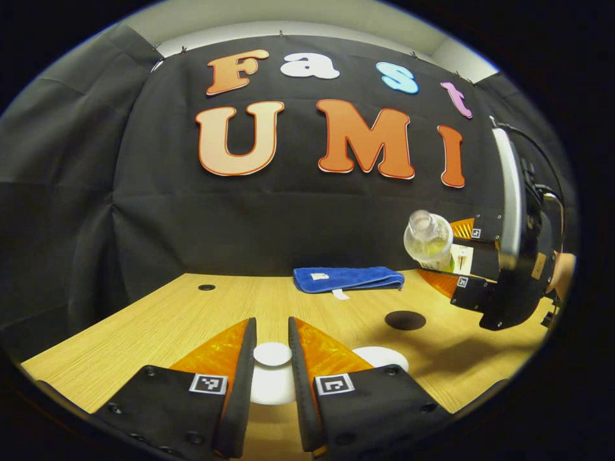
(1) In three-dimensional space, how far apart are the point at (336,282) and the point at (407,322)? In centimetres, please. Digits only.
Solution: 29
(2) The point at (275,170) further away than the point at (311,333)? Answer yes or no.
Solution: yes
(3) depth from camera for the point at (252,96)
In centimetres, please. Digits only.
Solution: 57
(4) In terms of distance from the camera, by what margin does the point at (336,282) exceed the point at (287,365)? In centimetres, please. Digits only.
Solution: 54
